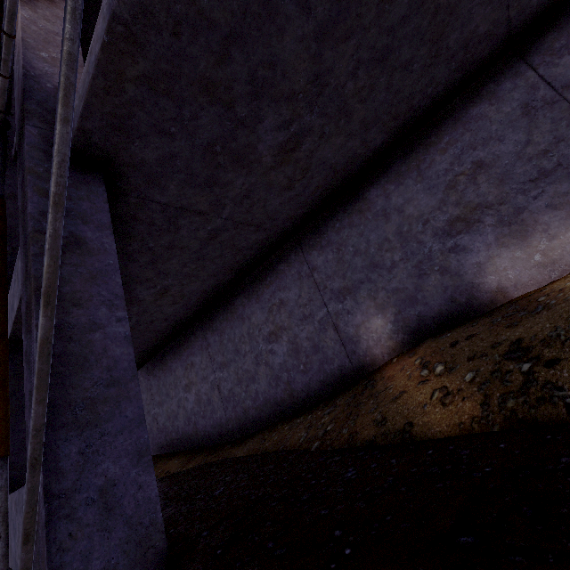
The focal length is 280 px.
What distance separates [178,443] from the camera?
8.73 m

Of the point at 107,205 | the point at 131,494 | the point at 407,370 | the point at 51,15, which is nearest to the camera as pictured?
the point at 131,494

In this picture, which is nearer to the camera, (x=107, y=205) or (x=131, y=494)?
(x=131, y=494)

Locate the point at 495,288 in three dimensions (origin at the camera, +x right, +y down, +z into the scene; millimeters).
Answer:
(2678, 40, 3623)

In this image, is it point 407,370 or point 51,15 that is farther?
point 51,15

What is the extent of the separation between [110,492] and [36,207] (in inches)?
89.1

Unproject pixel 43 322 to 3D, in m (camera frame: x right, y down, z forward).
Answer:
(-0.94, 0.15, 1.11)

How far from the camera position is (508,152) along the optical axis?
11.7ft

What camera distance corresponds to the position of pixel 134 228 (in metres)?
4.04

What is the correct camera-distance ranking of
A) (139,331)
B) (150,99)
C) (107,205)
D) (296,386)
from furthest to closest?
1. (139,331)
2. (296,386)
3. (107,205)
4. (150,99)

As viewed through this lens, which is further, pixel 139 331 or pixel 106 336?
pixel 139 331

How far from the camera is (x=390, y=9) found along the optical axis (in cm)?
266

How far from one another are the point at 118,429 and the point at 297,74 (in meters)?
3.54

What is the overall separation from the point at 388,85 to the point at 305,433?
4752 mm

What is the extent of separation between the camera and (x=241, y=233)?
5.10 m

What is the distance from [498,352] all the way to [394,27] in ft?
10.6

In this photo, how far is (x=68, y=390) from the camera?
1.93 metres

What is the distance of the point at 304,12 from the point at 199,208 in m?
2.53

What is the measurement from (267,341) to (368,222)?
10.8ft

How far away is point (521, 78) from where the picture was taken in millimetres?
3512

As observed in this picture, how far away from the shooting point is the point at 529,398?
6.24 ft

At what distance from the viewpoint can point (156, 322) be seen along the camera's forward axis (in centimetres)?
735

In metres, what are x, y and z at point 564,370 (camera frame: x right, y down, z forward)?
(1.81, 0.56, 1.85)
